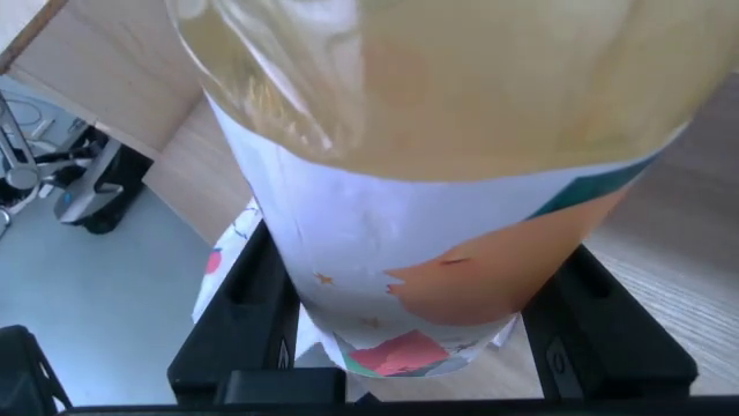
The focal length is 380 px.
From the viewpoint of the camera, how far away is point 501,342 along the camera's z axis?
31.9cm

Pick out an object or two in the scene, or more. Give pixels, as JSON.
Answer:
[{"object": "bottle", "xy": [438, 172]}]

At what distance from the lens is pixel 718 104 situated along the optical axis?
315mm
